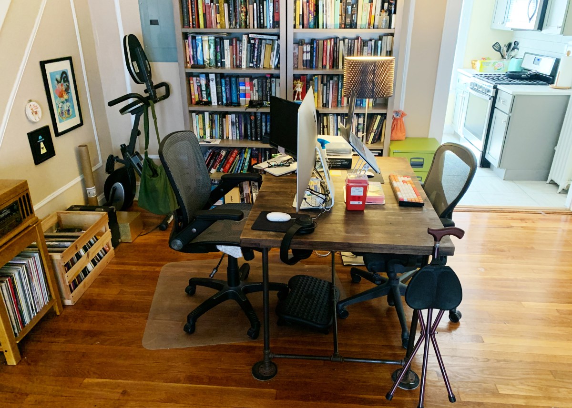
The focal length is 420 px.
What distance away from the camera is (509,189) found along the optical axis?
173 inches

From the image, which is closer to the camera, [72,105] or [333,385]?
[333,385]

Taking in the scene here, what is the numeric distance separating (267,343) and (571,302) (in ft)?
6.64

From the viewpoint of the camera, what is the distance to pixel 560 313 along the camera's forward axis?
261cm

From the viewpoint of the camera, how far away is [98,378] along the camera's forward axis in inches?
83.5

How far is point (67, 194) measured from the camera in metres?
3.27

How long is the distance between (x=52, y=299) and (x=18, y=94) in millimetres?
1320

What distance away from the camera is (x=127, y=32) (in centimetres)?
368

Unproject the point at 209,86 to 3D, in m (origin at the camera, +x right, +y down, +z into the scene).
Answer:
(-0.66, -1.02, 3.66)

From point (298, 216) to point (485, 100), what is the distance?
3821 millimetres

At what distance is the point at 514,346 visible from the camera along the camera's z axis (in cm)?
234

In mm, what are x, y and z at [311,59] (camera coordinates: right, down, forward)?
(210, -1213, 3541)

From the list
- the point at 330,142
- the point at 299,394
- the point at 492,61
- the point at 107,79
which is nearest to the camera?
the point at 299,394

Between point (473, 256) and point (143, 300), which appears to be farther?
point (473, 256)

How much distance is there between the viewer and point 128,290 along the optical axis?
9.25ft

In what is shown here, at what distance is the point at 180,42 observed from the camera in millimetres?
3414

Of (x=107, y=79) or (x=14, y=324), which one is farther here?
(x=107, y=79)

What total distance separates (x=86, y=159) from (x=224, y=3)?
1662 mm

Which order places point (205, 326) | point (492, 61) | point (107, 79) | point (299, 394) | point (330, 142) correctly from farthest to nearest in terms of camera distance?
point (492, 61) > point (107, 79) > point (330, 142) > point (205, 326) > point (299, 394)

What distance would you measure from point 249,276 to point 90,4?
2669 millimetres

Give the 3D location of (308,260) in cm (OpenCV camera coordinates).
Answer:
(17, 43, 318)

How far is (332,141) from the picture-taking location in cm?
298

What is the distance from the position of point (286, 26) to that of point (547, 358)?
284 cm
